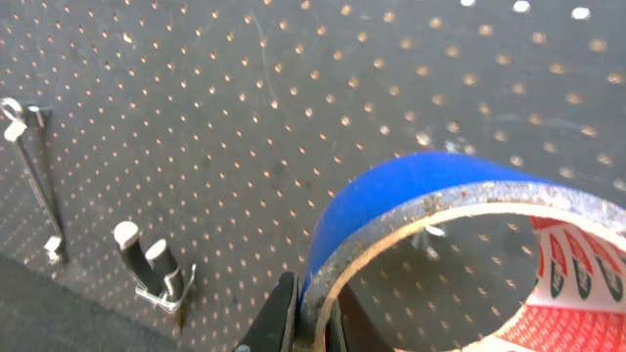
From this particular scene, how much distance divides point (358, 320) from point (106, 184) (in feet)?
1.085

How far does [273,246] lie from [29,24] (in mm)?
293

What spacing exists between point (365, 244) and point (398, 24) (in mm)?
159

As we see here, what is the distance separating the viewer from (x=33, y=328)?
0.366 metres

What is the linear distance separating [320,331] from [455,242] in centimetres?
16.3

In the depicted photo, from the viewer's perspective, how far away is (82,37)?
270 millimetres

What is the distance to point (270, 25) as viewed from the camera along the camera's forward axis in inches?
8.43

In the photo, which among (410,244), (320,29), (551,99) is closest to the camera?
(551,99)

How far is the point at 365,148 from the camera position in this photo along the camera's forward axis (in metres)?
0.219

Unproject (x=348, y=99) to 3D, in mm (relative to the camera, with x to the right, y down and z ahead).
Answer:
(25, -53, 212)

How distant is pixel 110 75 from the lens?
27.3 cm

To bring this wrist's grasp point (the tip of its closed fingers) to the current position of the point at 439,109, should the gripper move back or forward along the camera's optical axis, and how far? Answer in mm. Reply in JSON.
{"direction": "forward", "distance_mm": 97}

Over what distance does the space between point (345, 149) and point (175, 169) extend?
0.510 ft

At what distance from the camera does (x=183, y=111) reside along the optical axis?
260 millimetres

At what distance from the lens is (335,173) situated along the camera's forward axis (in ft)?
0.761

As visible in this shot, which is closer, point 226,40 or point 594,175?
point 594,175

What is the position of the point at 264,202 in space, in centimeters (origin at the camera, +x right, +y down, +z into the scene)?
(-3.8, 1.9, 26.3)

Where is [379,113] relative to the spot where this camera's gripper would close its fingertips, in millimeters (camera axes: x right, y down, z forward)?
(44, -73, 109)

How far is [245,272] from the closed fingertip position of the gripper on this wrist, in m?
0.210

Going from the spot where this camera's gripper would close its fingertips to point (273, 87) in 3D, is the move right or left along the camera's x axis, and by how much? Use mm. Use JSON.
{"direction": "left", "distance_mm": 27}

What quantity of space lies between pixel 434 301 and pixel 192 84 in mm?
247

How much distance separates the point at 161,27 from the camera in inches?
9.52

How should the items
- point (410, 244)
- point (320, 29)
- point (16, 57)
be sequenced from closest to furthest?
point (320, 29) < point (410, 244) < point (16, 57)

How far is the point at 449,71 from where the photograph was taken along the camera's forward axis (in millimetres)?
189

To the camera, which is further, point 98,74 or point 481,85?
point 98,74

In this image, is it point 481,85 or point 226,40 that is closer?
point 481,85

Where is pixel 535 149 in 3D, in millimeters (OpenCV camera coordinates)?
(130, -17, 185)
